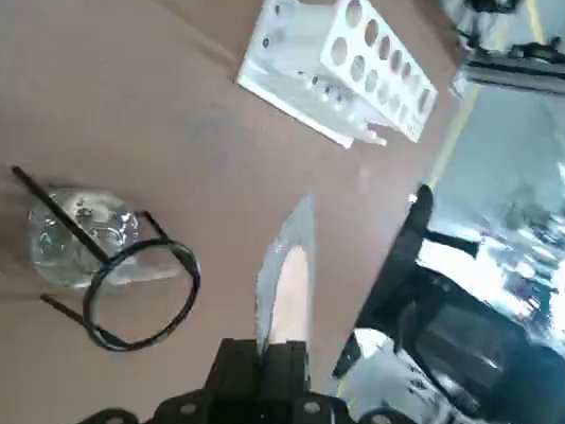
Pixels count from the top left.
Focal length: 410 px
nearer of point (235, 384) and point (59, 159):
Point (235, 384)
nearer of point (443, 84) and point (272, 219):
Point (272, 219)
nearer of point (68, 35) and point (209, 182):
Point (68, 35)
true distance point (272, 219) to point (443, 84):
42.3 cm
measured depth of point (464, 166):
302.1 cm
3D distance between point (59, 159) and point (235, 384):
27.1 cm
